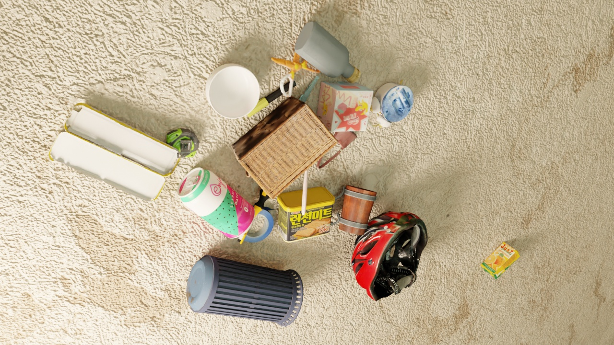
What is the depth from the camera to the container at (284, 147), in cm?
92.4
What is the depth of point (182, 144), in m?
0.86
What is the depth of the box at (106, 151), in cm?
82.8
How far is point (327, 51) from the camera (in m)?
0.90
